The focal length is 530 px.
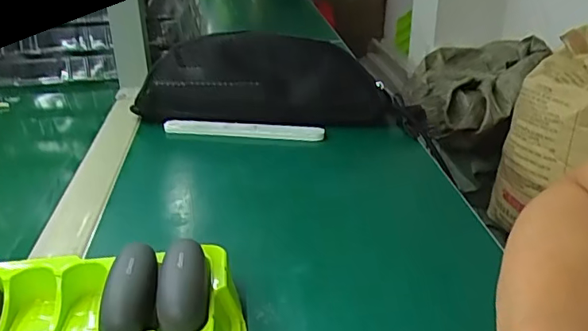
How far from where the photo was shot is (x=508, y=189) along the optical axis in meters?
1.307

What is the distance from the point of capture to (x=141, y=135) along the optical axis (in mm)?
598

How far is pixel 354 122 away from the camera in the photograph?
1.911ft

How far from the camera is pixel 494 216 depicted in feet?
4.592

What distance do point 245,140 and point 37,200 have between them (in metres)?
0.436

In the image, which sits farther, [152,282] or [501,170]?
[501,170]

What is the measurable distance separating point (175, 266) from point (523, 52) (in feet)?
4.377

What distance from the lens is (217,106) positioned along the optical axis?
23.06 inches

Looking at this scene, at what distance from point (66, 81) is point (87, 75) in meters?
0.029

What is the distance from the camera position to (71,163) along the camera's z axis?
0.814 m

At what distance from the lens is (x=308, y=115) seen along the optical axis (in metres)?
0.583

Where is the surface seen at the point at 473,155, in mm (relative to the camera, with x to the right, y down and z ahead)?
(491, -27, 1447)

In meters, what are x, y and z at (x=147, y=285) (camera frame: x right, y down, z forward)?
(-0.079, 0.064, 0.284)

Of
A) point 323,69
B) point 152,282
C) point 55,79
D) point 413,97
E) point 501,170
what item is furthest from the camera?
point 413,97

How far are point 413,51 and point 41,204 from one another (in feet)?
4.950

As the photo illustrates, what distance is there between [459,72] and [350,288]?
1313 mm

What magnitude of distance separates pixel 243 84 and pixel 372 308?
1.050ft

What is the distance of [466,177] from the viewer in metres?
1.497

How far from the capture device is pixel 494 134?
4.645 feet

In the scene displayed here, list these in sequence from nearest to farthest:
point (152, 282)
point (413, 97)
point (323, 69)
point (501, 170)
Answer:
point (152, 282)
point (323, 69)
point (501, 170)
point (413, 97)

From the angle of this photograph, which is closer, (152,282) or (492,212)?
(152,282)

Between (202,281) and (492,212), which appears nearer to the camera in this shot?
(202,281)

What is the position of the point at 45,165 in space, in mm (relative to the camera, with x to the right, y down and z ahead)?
(-379, 1, 806)
